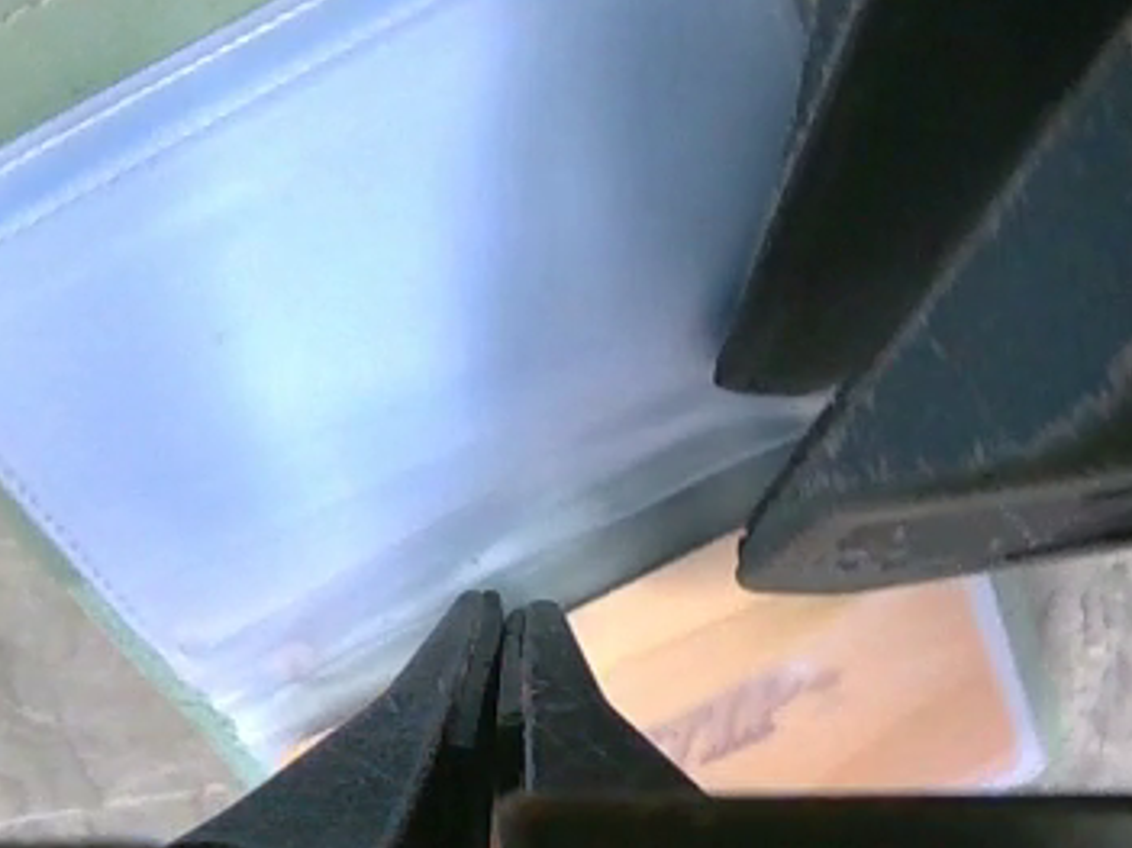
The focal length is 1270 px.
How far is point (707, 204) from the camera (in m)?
0.138
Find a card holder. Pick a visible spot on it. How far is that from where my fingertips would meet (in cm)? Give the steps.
Where the fingertips would meet: at (530, 608), depth: about 14.9 cm
Card holder: at (327, 327), depth: about 13.6 cm
Forward = object depth - fingertip depth = 13.6 - 14.9 = -1.3 cm
Right of the fingertips: about -2.1 cm
Down from the fingertips: about -3.2 cm
Total distance = sqrt(forward^2 + right^2 + down^2) = sqrt((-1.3)^2 + (-2.1)^2 + (-3.2)^2) = 4.0 cm
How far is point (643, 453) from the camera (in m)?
0.150
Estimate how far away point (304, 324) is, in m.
0.135
